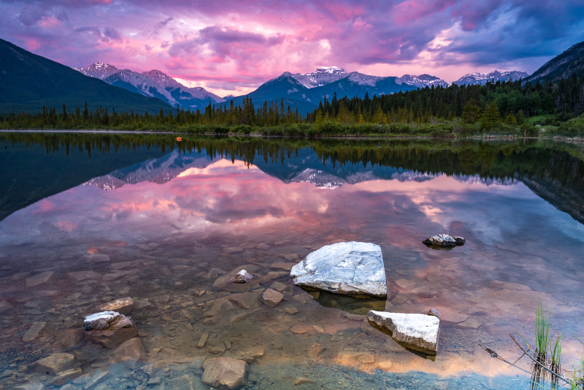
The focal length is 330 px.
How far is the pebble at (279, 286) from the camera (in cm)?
645.7
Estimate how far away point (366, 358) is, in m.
4.418
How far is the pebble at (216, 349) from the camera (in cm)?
458.6
